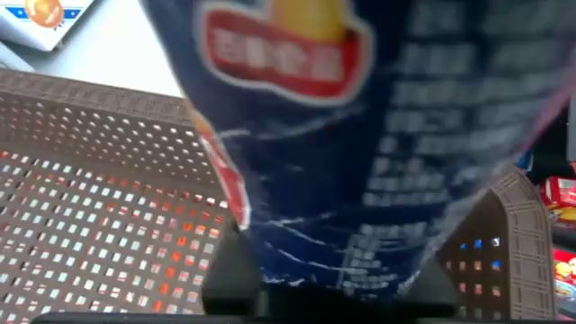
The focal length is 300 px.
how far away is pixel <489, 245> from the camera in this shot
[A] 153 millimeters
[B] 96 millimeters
[A] 153 millimeters
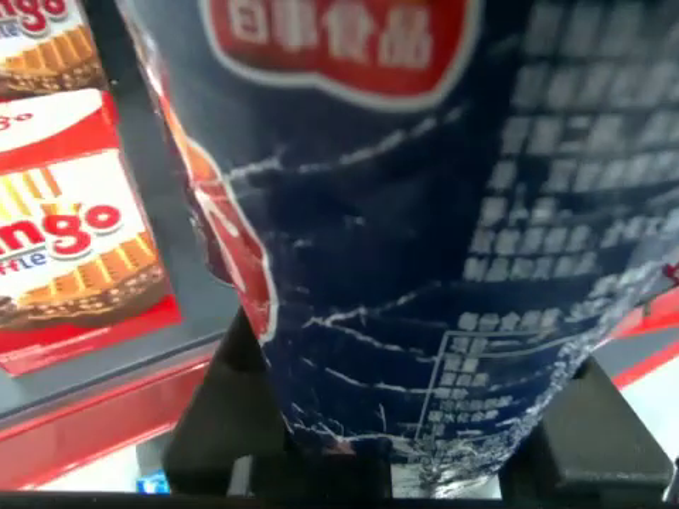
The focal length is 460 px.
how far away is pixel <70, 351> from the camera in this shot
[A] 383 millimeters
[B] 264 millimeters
[B] 264 millimeters
